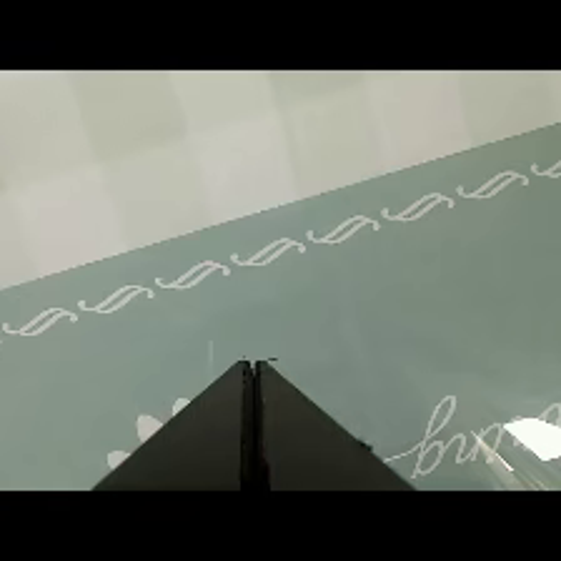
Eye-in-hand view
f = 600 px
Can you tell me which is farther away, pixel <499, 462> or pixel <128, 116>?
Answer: pixel <499, 462>
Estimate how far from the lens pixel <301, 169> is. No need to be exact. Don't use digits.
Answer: ten inches
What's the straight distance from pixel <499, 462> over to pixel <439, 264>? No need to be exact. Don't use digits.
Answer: four inches
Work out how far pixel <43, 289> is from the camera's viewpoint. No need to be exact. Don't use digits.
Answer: ten inches
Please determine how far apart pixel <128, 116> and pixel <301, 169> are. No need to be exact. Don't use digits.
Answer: three inches
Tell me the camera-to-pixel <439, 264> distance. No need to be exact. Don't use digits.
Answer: eleven inches
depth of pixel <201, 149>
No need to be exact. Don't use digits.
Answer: ten inches
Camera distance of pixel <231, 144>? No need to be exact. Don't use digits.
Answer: ten inches
